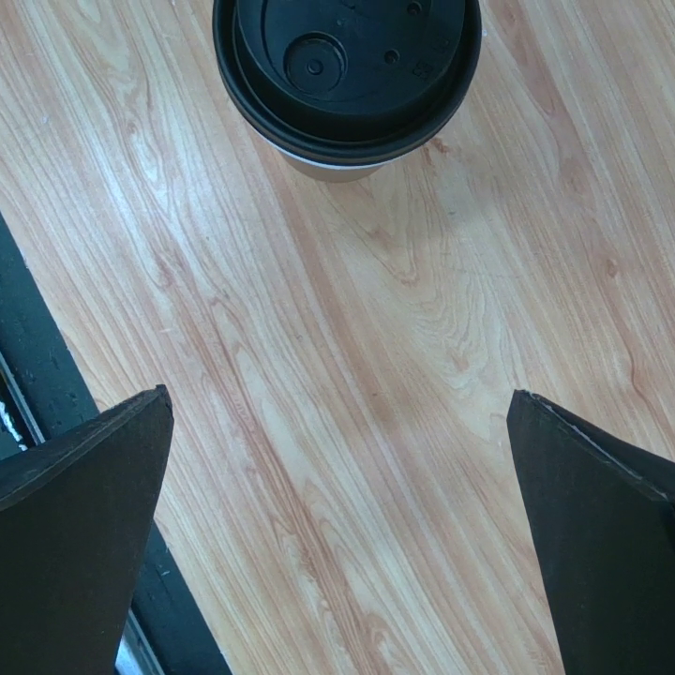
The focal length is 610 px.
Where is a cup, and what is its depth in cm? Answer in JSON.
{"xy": [346, 71], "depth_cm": 18.7}
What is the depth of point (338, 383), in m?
0.301
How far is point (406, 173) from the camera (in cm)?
29.9
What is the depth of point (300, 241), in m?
0.298
